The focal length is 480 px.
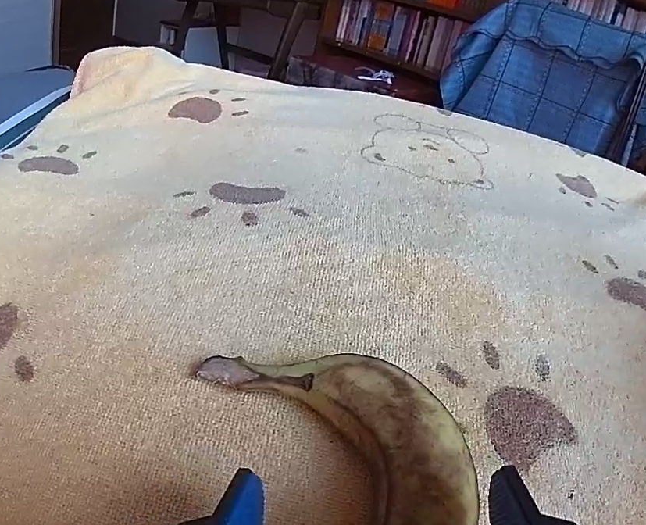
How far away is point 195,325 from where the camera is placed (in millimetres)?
185

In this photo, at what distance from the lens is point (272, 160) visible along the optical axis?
1.014 feet

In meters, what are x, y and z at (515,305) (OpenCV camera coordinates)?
(0.094, 0.019, 0.223)

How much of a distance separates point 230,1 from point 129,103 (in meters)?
2.07

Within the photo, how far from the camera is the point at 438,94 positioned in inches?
55.58

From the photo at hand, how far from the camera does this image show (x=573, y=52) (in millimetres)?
1065

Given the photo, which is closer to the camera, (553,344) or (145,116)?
(553,344)

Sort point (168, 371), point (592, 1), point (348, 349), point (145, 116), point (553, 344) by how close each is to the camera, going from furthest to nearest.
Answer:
point (592, 1) > point (145, 116) > point (553, 344) > point (348, 349) > point (168, 371)

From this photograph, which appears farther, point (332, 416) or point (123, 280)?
point (123, 280)

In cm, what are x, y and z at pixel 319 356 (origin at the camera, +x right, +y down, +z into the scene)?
(-0.2, 3.6, 18.2)

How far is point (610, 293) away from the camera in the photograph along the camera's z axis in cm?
24.8

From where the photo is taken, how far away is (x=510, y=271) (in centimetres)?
24.6

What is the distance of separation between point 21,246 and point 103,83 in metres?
0.22

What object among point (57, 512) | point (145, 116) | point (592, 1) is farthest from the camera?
point (592, 1)

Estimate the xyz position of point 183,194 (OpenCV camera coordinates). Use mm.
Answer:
(-76, -39, 255)

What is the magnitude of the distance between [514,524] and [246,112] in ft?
1.13

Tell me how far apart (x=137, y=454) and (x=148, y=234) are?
113mm

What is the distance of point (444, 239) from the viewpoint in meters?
0.26

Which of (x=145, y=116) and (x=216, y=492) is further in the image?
(x=145, y=116)

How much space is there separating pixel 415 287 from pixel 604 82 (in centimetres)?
116.8

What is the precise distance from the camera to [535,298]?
0.756 feet

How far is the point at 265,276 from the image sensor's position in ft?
0.68
